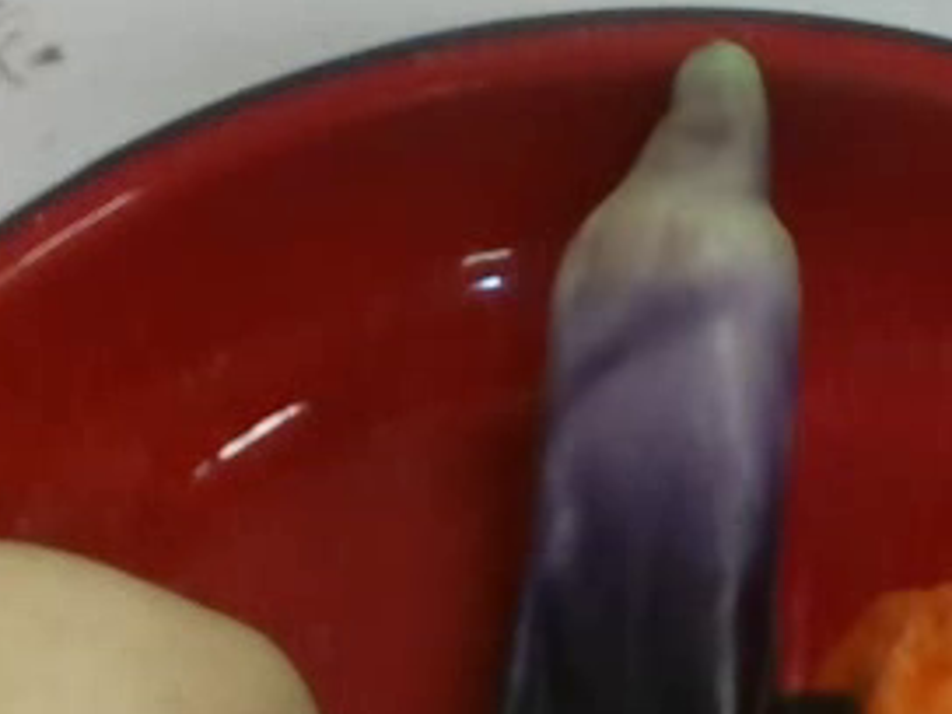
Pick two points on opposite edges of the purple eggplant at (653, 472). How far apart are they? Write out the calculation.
Real size: about 2.7 cm
Opposite edges: (544, 458), (783, 489)
Size in pixels = sqrt((783 - 544)^2 + (489 - 458)^2) = 241 px
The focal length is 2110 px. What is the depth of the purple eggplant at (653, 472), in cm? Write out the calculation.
Depth = focal length * real size / size in pixels = 2110 * 2.7 / 241 = 23.6 cm
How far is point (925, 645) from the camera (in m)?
0.175
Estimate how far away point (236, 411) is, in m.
0.274
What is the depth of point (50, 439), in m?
0.264
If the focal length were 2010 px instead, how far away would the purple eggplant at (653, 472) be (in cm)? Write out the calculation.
Depth = focal length * real size / size in pixels = 2010 * 2.7 / 241 = 22.5 cm
